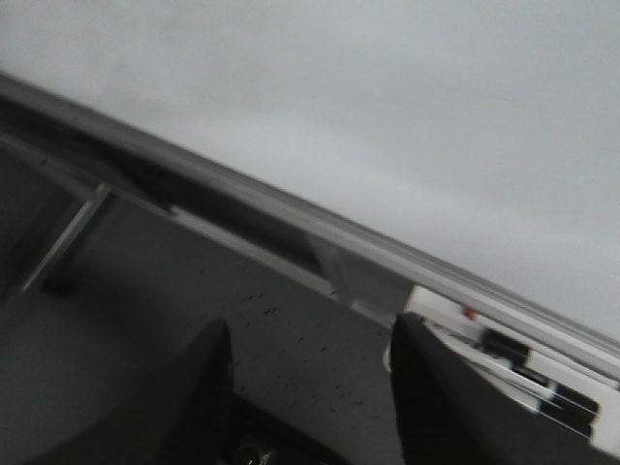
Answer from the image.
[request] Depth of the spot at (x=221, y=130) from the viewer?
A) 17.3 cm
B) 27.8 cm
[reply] B
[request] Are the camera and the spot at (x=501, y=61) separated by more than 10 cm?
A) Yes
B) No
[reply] A
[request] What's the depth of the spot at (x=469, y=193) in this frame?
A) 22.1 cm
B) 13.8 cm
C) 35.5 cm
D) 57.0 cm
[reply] A
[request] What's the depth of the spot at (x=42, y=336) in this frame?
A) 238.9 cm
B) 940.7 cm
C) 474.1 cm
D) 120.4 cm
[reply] D
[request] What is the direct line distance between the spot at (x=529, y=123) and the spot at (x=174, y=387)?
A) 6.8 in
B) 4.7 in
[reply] A
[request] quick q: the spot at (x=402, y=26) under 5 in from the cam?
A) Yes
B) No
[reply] B
